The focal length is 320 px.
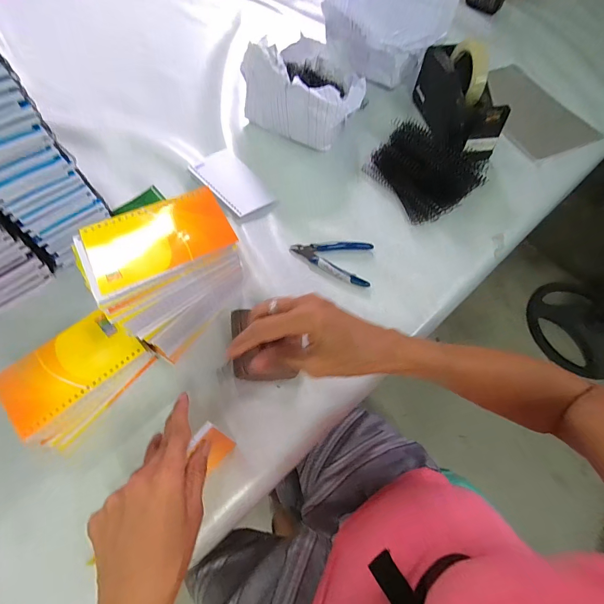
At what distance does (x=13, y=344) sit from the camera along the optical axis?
400mm

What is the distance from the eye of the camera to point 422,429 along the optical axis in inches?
49.18

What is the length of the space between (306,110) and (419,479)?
56.4cm

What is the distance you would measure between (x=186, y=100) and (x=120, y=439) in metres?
0.622

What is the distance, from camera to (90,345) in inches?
13.78

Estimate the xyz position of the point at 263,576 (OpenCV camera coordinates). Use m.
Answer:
(-0.053, 0.382, 0.451)

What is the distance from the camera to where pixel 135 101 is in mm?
623

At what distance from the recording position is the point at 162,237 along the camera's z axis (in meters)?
0.312

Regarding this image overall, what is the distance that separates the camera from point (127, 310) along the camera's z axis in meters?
0.298

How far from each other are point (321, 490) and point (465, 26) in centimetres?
115.2

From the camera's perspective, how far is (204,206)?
1.078 ft

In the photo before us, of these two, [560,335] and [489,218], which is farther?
[560,335]

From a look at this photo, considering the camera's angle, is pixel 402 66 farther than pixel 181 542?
Yes

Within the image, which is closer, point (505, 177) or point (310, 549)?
point (310, 549)

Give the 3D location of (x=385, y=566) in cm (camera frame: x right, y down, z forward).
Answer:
(8.2, 25.9, 31.8)

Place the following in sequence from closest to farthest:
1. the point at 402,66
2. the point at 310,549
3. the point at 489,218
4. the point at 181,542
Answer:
the point at 181,542 < the point at 310,549 < the point at 489,218 < the point at 402,66

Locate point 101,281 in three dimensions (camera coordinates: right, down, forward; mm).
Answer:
(-176, -18, 286)

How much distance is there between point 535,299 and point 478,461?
77.6 centimetres

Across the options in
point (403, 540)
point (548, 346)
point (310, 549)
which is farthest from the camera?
point (548, 346)

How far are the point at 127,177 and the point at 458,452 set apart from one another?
1290mm

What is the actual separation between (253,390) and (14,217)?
33.7 centimetres

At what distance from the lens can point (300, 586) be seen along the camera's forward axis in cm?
42.0

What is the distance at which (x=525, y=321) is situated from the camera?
4.609 ft
